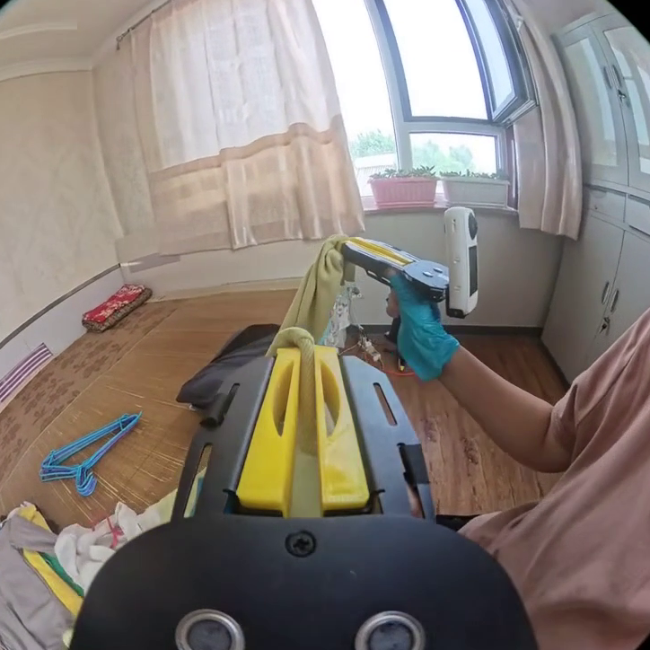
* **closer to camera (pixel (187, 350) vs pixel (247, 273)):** Pixel (187, 350)
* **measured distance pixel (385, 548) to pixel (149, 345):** 55.9 in
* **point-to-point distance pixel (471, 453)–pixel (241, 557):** 52.7 in
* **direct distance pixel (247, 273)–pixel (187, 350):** 29.0 in
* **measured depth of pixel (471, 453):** 39.7 in
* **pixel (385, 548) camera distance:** 1.6 in
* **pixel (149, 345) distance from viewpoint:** 44.0 in
